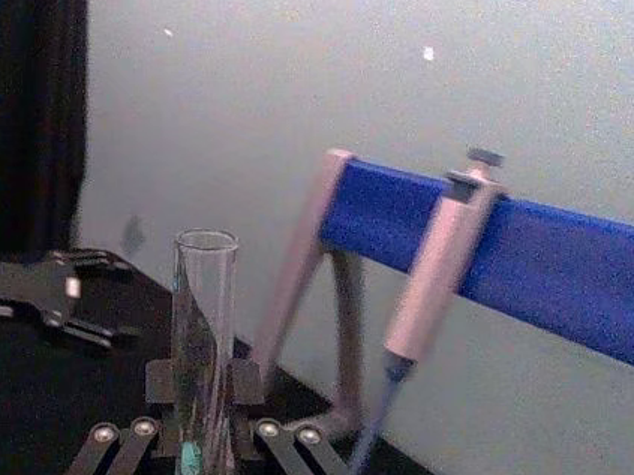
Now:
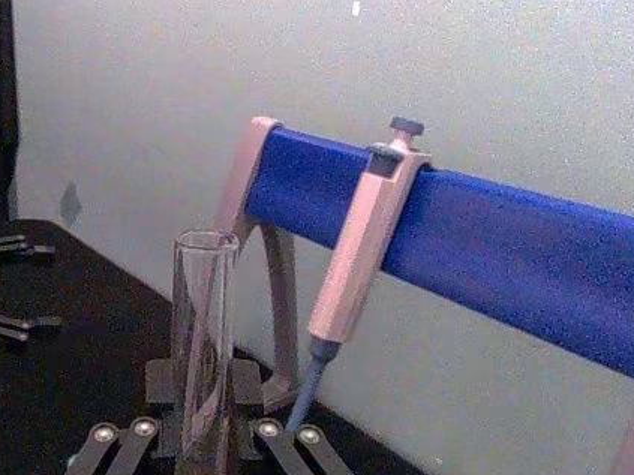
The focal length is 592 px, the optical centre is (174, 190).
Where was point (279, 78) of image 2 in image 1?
[352, 117]
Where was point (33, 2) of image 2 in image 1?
[112, 43]
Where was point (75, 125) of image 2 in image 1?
[146, 159]
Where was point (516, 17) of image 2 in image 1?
[592, 60]
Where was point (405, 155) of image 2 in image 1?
[483, 183]
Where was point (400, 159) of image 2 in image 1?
[478, 186]
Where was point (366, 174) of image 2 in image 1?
[442, 198]
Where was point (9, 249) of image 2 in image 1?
[92, 263]
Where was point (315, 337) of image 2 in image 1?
[391, 354]
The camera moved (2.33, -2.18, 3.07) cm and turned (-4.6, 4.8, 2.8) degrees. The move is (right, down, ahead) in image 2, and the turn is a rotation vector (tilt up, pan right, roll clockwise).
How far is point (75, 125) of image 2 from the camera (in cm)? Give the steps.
Same point in image 1: (146, 159)
Lens distortion: small
Without the rotation = (146, 159) rotated by (4.6, -4.8, -2.8) degrees = (93, 113)
Disparity in x = 93 − 75 = 18 px
Pixels from centre = 93 − 174 = -81 px
Depth = (focal length × move right − pixels from centre × move ahead) / disparity = (592 × 2.33 − (-81) × 3.07) / 18 = (1379.36 − (-248.67)) / 18 = 1628.03 / 18 = 90.4 cm
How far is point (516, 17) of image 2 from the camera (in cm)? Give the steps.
Same point in image 1: (592, 60)
Lens distortion: small
Without the rotation = (592, 60) rotated by (4.6, -4.8, -2.8) degrees = (522, -1)
Disparity in y = -1 − 17 = -18 px
Pixels from centre = -1 − 190 = -191 px
Depth = (focal length × move down − pixels from centre × move ahead) / disparity = (592 × (-2.18) − (-191) × 3.07) / (-18) = (-1290.56 − (-586.37)) / (-18) = -704.19 / (-18) = 39.1 cm
